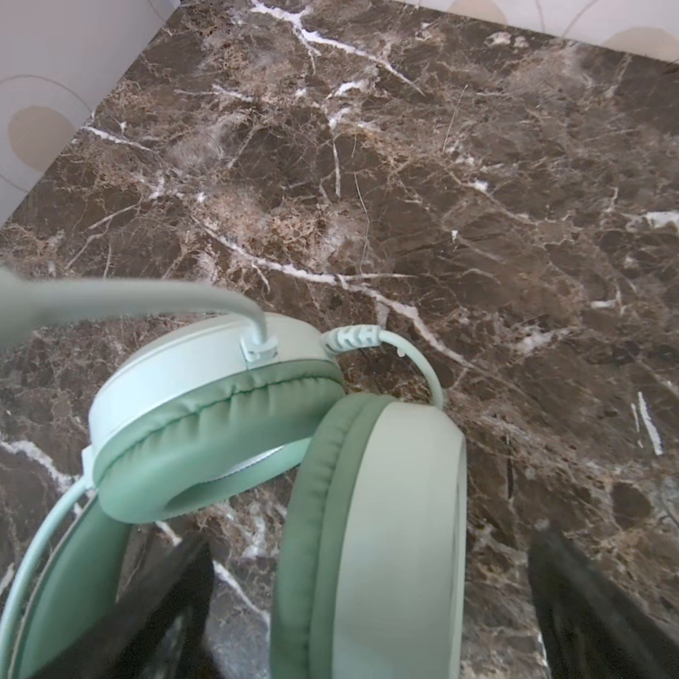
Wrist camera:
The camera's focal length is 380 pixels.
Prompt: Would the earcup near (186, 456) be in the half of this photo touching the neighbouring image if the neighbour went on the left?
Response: Yes.

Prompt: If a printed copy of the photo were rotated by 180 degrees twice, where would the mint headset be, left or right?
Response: Left.

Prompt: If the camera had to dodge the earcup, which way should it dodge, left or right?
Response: Right.

